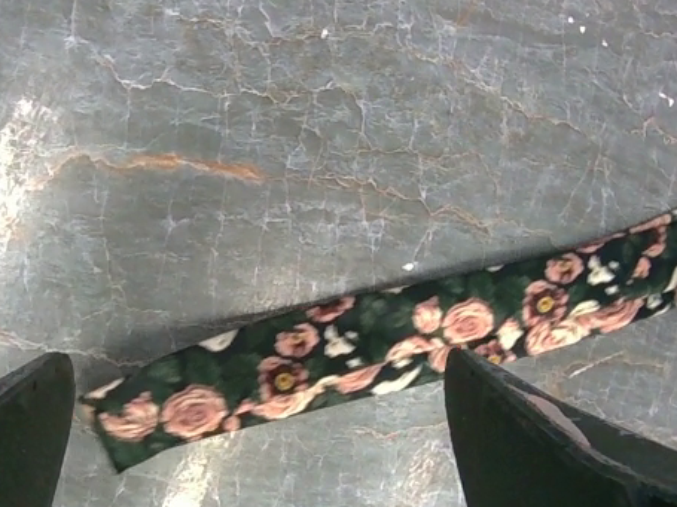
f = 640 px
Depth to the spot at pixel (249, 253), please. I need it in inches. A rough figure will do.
11
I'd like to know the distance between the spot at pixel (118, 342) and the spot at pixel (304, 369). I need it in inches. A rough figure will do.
3
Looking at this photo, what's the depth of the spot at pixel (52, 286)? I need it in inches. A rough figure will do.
10
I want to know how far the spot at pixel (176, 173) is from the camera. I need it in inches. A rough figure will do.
10
